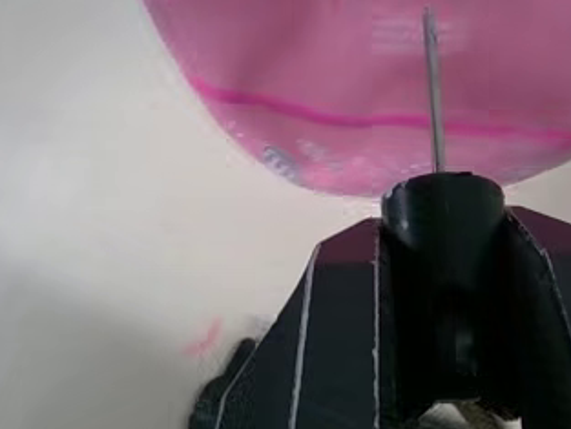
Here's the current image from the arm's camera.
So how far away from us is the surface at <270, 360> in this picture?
Depth: 6.9 centimetres.
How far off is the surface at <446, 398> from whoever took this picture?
About 8.2 centimetres.
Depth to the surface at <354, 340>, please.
The surface at <354, 340> sits about 6.8 centimetres away.
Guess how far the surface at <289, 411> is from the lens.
About 6.4 centimetres from the camera.
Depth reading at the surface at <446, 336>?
Depth: 8.2 centimetres.
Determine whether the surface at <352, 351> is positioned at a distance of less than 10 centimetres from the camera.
yes
